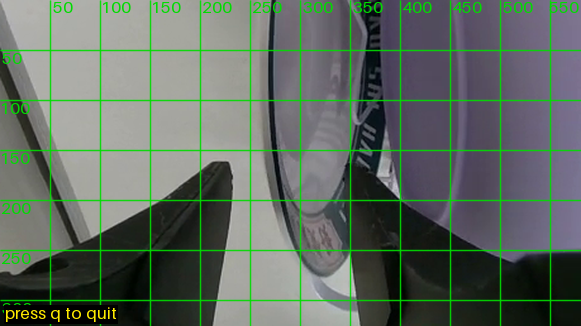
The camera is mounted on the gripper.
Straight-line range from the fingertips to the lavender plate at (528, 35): 7.7 cm.
